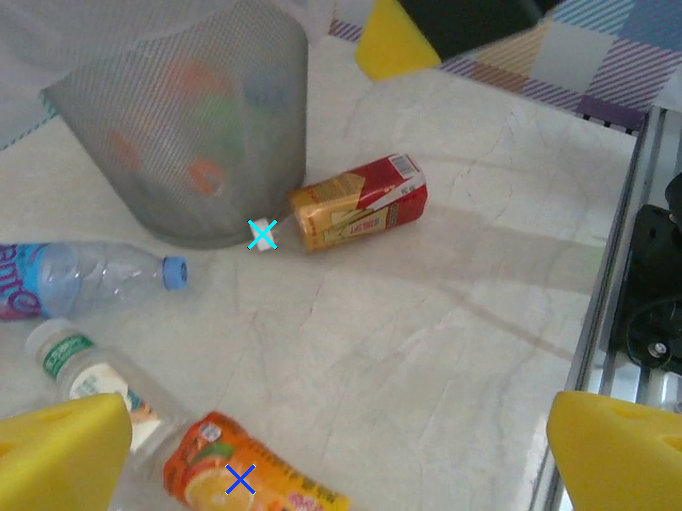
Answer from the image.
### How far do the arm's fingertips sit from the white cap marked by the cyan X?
329mm.

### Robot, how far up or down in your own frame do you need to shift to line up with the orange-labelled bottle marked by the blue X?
181mm down.

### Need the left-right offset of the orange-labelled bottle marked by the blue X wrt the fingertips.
63mm to the left.

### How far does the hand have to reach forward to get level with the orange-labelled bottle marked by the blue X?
115mm.

